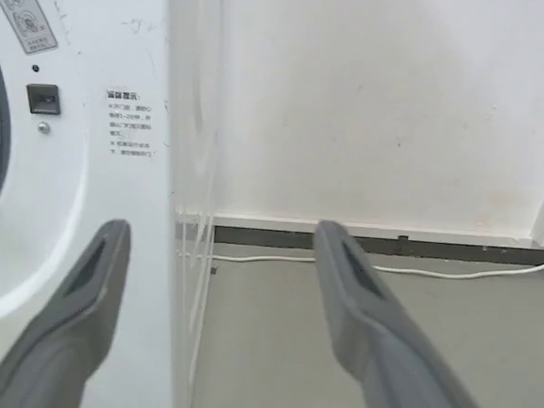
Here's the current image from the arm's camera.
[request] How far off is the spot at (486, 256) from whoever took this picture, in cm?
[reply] Approximately 99.6 cm
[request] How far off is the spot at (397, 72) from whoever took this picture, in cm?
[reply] Approximately 83.2 cm
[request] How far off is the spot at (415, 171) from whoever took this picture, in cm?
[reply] Approximately 91.7 cm
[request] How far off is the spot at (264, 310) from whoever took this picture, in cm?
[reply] Approximately 83.5 cm
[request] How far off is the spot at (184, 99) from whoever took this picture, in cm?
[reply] Approximately 34.8 cm
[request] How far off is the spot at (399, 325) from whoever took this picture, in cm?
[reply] Approximately 8.6 cm
